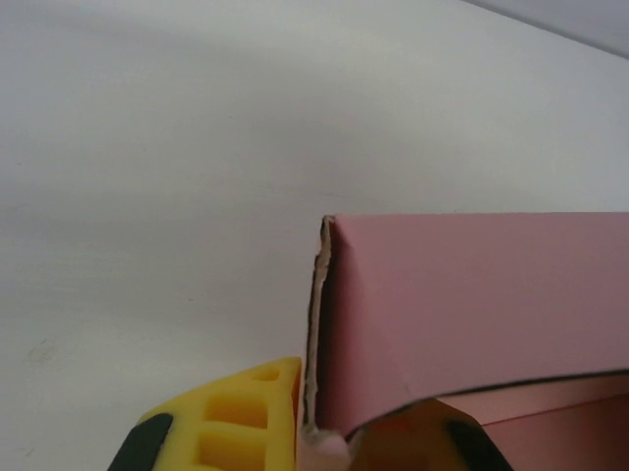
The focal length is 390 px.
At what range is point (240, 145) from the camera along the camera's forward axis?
26.2 cm

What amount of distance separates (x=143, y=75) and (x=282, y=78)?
0.099 m

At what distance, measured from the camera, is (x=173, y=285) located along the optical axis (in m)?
0.216

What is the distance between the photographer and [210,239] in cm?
23.3

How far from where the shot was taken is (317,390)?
74 mm

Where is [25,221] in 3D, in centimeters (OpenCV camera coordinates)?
(-15.2, -0.8, 20.3)

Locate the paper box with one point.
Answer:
(472, 305)

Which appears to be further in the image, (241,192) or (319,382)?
(241,192)

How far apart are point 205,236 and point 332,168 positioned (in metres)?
0.106

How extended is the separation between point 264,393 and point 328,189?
212mm

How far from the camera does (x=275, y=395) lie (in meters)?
0.071

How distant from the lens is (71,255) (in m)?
0.204

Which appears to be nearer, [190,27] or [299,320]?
[299,320]

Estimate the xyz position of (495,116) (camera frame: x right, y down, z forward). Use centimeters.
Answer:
(17.6, -11.4, 36.6)

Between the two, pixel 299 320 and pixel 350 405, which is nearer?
pixel 350 405

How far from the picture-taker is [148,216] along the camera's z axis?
0.739 ft

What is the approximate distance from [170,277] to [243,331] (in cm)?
5.1

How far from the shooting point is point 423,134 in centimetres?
32.4
